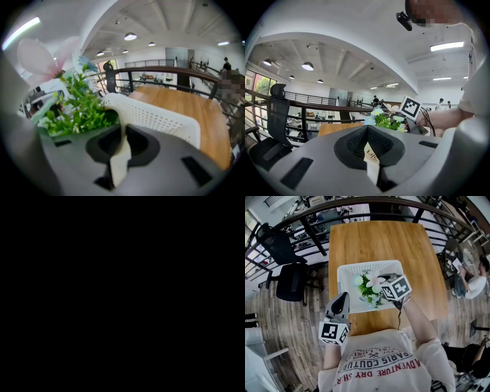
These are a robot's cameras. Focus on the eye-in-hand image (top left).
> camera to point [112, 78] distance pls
roughly 94.9 centimetres
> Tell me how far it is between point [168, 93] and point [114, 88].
roughly 81.8 centimetres
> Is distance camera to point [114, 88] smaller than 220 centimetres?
yes
